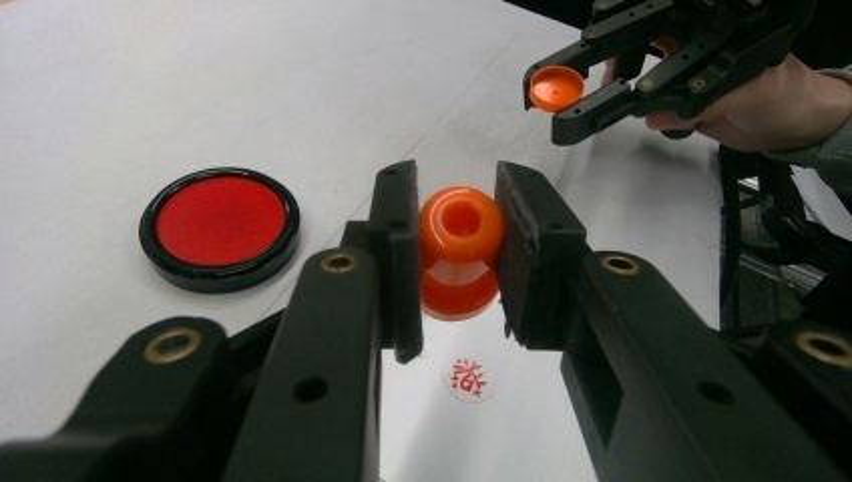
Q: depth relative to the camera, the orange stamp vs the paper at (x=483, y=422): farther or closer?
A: Closer.
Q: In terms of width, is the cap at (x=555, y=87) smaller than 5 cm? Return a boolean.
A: True
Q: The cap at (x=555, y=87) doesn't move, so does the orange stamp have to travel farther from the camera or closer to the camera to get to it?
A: Farther.
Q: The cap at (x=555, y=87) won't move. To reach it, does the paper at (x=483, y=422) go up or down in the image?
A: Up.
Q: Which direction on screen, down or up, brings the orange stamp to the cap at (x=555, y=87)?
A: Up.
